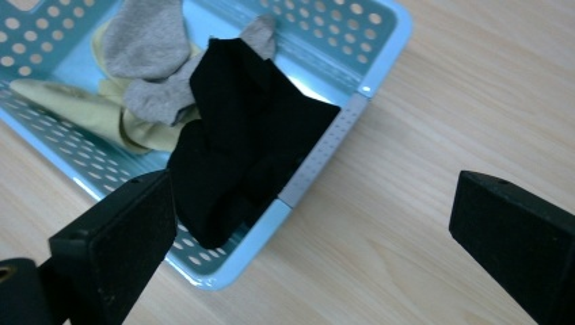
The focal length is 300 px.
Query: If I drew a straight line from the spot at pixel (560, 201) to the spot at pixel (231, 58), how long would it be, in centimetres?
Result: 28.1 centimetres.
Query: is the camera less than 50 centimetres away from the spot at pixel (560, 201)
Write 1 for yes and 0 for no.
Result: 1
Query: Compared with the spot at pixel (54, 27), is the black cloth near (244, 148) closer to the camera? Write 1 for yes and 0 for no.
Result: 1
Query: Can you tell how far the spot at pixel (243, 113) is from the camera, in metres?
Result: 0.212 metres.
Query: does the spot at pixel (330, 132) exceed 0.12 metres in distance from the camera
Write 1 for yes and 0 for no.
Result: 1
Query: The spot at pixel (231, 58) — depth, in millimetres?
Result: 222 millimetres.
